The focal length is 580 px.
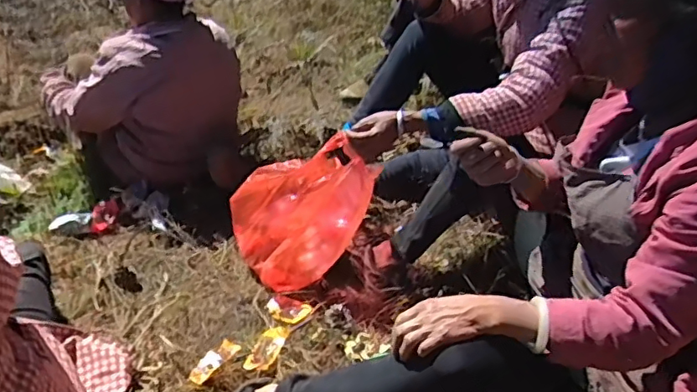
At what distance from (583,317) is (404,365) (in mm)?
250

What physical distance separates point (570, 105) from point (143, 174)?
1.126 m

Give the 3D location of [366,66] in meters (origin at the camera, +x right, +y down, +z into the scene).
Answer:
(0.078, -0.564, 2.524)

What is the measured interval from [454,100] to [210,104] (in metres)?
0.711

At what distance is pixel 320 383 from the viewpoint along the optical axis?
901 millimetres

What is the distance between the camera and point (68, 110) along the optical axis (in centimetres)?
158.9

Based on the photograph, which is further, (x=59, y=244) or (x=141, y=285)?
(x=59, y=244)

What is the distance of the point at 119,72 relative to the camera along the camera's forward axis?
1.472 meters

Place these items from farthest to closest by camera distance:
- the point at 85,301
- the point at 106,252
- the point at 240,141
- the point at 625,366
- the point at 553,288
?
the point at 240,141 → the point at 106,252 → the point at 85,301 → the point at 553,288 → the point at 625,366

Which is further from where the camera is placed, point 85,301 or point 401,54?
point 401,54

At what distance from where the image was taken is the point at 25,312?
1064mm

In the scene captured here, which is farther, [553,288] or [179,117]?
[179,117]

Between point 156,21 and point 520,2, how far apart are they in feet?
2.978

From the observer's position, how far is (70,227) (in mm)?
1571

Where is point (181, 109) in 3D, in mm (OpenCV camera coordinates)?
(-437, -227, 1515)

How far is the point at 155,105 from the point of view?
1502 mm

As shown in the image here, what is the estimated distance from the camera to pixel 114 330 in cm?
128.4

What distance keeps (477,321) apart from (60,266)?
112.3cm

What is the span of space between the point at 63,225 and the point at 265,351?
29.72 inches

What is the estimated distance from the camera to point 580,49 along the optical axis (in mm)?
1211

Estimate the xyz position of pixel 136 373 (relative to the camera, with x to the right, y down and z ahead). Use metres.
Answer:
(-0.420, 0.350, 1.146)

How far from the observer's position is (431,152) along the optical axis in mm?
1525

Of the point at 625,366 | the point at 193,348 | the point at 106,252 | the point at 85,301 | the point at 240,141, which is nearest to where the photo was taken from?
the point at 625,366
